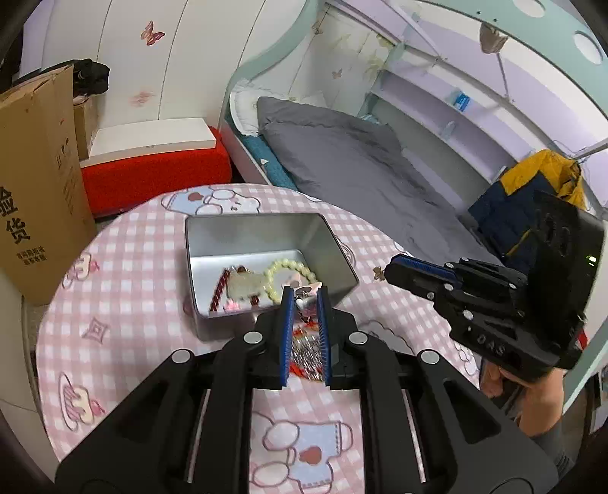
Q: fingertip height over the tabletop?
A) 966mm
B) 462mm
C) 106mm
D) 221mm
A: C) 106mm
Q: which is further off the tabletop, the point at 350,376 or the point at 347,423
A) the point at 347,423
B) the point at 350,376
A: B) the point at 350,376
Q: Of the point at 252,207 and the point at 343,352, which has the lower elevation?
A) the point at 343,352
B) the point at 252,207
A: B) the point at 252,207
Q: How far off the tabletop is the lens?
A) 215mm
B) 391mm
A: A) 215mm
